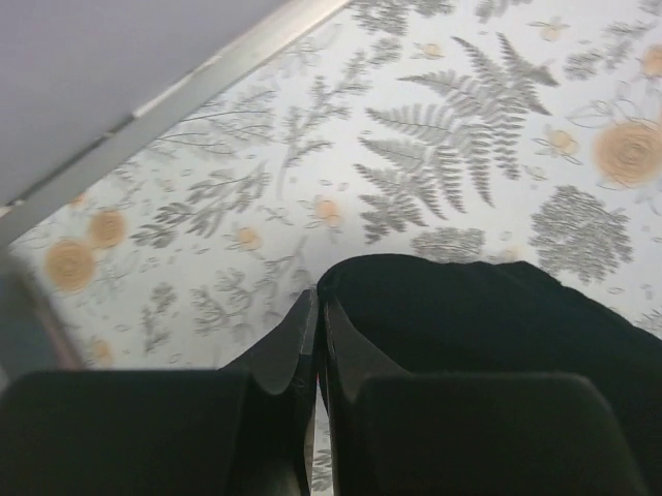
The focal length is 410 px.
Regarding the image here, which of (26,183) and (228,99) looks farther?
(26,183)

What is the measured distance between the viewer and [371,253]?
270 millimetres

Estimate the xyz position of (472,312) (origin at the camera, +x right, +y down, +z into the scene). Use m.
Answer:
(0.093, 0.038, 0.252)

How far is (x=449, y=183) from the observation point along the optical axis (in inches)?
10.33

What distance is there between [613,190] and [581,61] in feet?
0.27

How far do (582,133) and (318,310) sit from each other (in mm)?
228

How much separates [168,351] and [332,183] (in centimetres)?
16.7

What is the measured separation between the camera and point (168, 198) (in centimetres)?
28.6

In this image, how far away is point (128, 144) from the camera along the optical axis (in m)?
0.30

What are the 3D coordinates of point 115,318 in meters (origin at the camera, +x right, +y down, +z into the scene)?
(-0.151, 0.049, 0.293)

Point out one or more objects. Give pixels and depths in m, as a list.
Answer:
- black cloth (497,320): 0.252 m

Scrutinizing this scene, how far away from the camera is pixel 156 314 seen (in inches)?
11.39

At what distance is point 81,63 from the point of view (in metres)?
0.24

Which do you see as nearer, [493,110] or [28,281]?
[493,110]

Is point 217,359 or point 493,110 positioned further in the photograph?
point 217,359

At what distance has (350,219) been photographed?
271mm

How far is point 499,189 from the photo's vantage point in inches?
10.18

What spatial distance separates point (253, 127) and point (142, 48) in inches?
3.26
